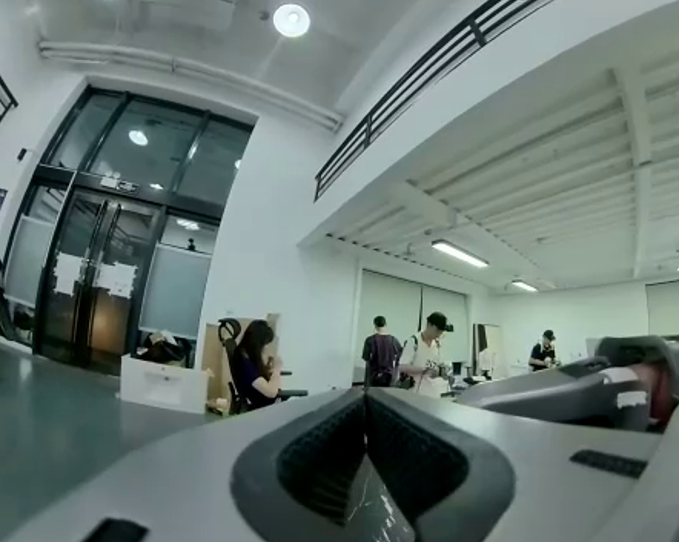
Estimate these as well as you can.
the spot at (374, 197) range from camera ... 2.1 metres.
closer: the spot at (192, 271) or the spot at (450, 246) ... The spot at (450, 246).
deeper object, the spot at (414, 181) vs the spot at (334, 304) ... The spot at (334, 304).
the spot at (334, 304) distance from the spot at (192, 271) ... 2.3 metres.
